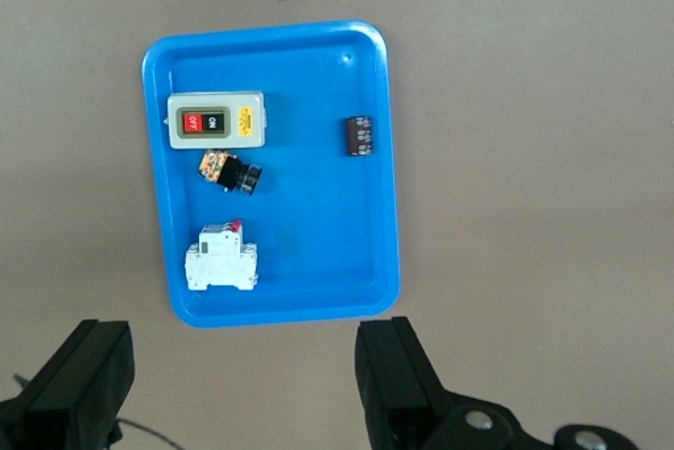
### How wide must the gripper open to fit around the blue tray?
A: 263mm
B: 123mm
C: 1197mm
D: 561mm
A

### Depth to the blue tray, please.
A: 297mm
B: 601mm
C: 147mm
B

